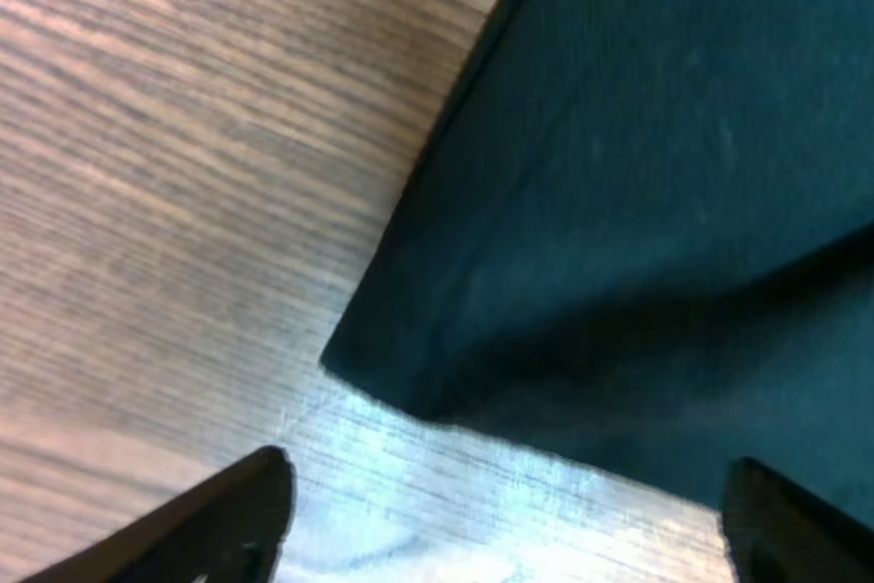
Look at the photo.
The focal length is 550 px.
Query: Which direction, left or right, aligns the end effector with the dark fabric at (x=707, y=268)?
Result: Right.
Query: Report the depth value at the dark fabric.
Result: About 0.120 metres.
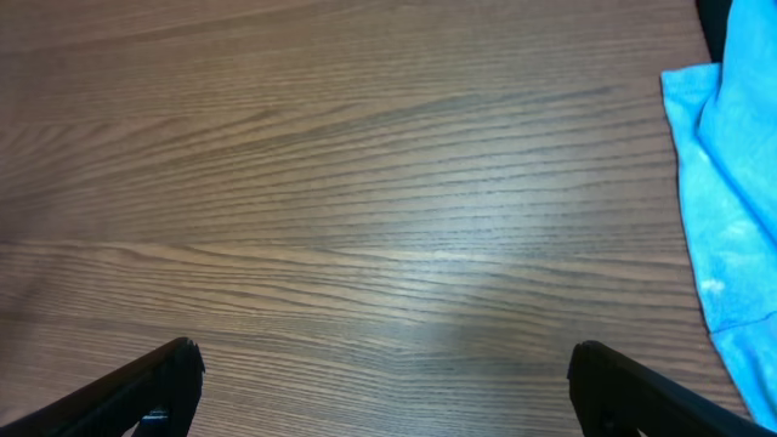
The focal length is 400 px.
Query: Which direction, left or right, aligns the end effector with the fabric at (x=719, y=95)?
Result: Right.
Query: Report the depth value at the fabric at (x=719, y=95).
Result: About 0.246 metres.
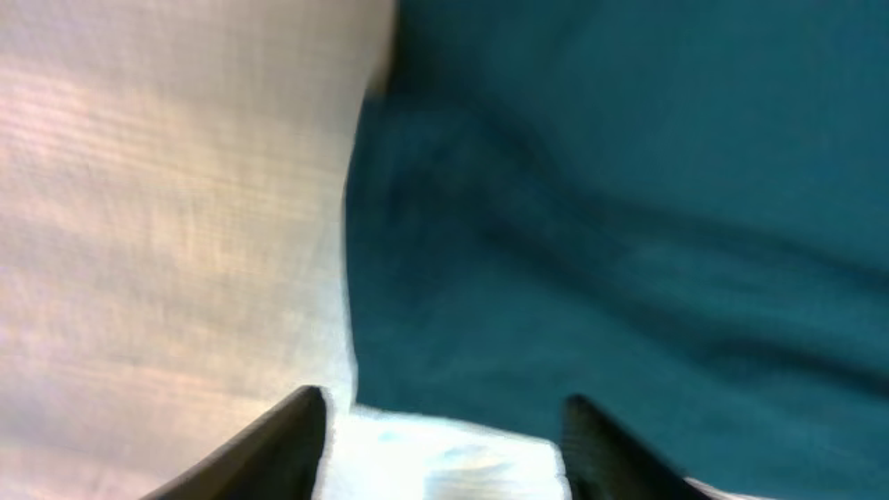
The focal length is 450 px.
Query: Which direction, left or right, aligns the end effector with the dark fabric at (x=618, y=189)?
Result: Right.
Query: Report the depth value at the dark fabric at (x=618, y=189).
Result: About 0.165 metres.
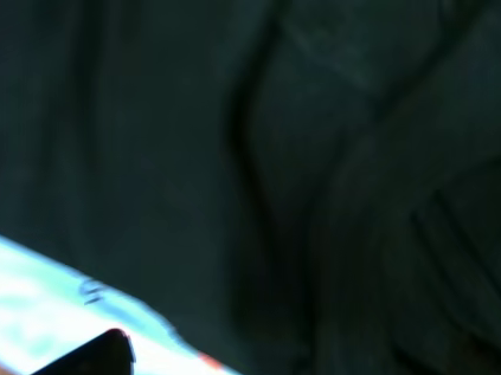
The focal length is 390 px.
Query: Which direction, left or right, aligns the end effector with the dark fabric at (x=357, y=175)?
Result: Right.
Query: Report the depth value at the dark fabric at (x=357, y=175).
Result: About 0.159 metres.
